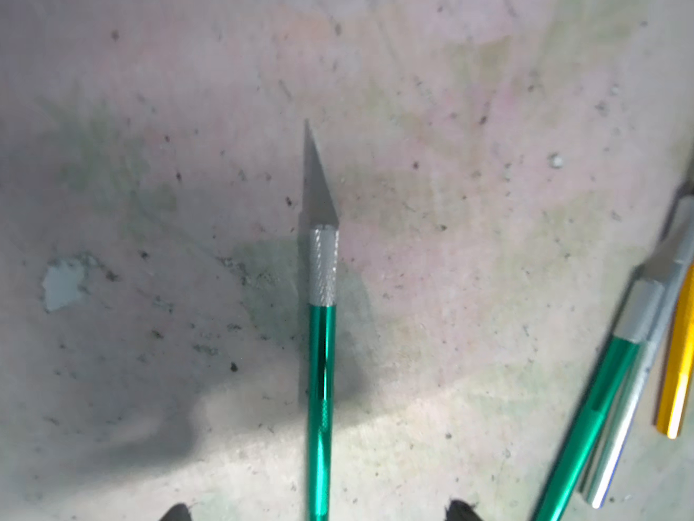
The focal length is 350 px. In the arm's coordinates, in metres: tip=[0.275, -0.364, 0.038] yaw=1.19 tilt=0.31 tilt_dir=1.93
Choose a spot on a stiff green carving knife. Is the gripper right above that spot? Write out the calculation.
Stiff green carving knife: pixel (323, 216)
Going straight down, the gripper lands at: (305, 464)
Gap right in the image ~ 0.006 m
Gap up in the image ~ 0.070 m
Image right, in the arm's axes = (cos(yaw), sin(yaw)) = (cos(1.19), sin(1.19)) = (0.372, 0.928)
Image up, in the arm's axes = (-sin(yaw), cos(yaw)) = (-0.928, 0.372)
Move = gap right * image right + gap up * image up = 0.006 * (0.372, 0.928) + 0.070 * (-0.928, 0.372) = (-0.063, 0.032) m
Target = tip + move = (0.275, -0.364) + (-0.063, 0.032) = (0.212, -0.332) m
Distance to move = sqrt((-0.063)**2 + 0.032**2) = 0.071 m
Lined up (within 0.02 m)? 0.071 >= 0.02, so no
